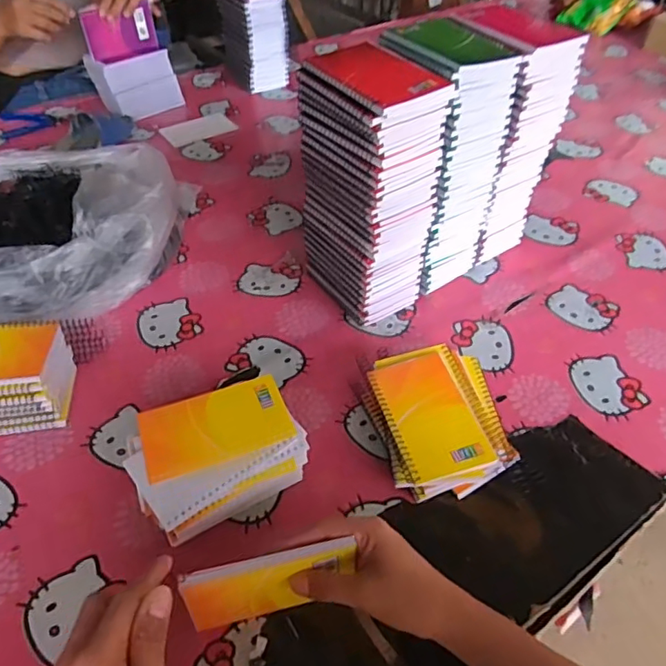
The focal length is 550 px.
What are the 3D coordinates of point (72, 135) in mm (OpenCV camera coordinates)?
(-481, -366, 1012)

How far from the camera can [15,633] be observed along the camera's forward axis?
43.8 cm

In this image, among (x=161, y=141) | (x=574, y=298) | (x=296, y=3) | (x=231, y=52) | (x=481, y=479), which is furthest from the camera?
(x=296, y=3)

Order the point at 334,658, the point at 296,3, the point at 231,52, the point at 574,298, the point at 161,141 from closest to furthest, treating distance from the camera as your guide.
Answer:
the point at 334,658 → the point at 574,298 → the point at 161,141 → the point at 231,52 → the point at 296,3

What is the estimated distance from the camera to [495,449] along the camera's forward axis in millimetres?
510

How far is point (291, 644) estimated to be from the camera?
432 millimetres

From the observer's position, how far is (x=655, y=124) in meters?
1.085

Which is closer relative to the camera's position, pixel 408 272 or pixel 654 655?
pixel 408 272

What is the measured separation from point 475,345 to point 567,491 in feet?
0.654

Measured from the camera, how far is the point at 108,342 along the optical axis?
65.3 cm

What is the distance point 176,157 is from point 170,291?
1.206ft

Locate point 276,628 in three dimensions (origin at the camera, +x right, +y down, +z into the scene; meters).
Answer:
(-0.046, 0.237, 0.440)

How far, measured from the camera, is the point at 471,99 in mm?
546

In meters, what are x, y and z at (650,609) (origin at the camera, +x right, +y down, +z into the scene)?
(0.742, 0.645, 1.280)

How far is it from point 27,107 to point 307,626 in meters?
1.147

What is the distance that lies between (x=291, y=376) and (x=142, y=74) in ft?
2.536

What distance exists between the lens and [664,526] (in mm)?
1350

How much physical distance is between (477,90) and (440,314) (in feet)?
0.868

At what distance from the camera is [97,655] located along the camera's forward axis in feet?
1.038

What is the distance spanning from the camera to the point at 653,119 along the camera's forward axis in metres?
1.095

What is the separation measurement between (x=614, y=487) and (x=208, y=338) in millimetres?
469

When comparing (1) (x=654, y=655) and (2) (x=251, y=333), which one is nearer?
(2) (x=251, y=333)

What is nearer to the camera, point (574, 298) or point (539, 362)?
point (539, 362)
